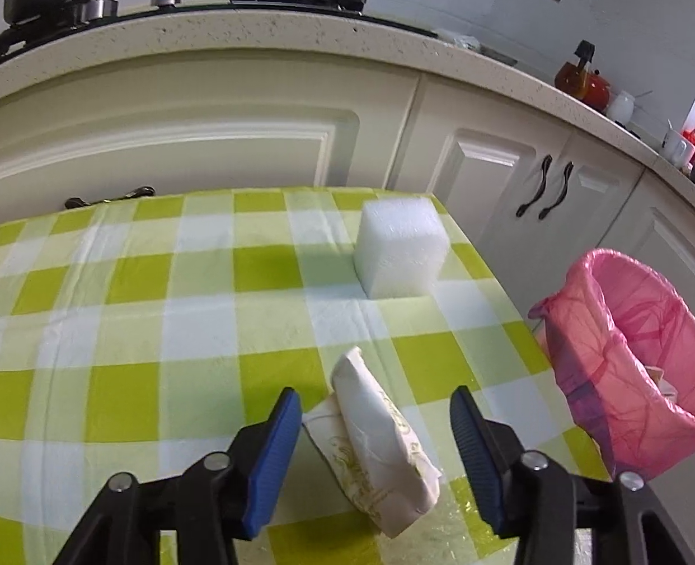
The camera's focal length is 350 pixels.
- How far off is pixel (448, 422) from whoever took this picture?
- Roughly 21.3 centimeters.
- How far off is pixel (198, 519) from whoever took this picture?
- Roughly 5.3 centimeters.
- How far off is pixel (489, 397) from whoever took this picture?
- Roughly 23.3 centimeters.
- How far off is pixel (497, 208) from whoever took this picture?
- Roughly 53.5 centimeters.
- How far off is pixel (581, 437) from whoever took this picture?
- Roughly 21.4 centimeters.
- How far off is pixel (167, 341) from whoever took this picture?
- Roughly 21.9 centimeters.
